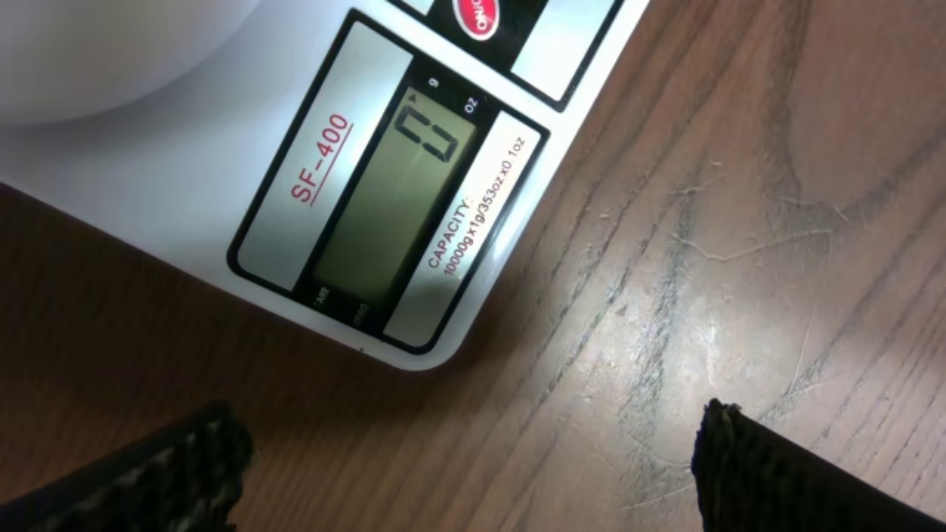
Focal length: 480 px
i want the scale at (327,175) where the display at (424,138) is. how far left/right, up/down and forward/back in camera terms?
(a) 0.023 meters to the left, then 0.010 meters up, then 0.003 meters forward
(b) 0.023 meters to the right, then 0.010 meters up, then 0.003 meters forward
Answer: (b)
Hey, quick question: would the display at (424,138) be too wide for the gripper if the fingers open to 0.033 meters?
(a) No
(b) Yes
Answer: (a)
